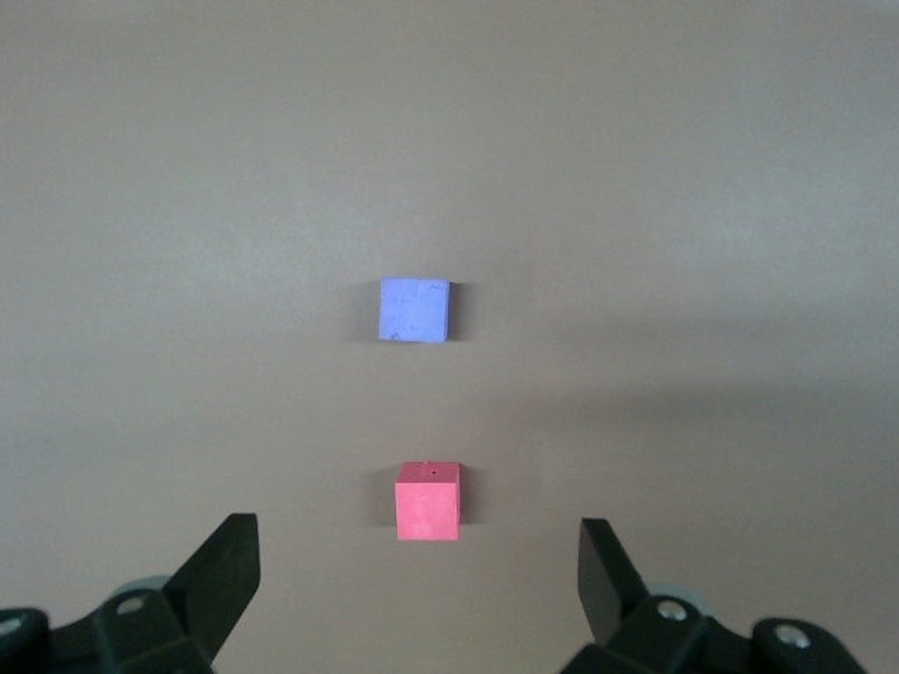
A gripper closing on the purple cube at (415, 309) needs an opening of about 6.3 centimetres.
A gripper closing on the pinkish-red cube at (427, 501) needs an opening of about 6.3 centimetres.
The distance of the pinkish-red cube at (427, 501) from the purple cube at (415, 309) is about 18.7 centimetres.
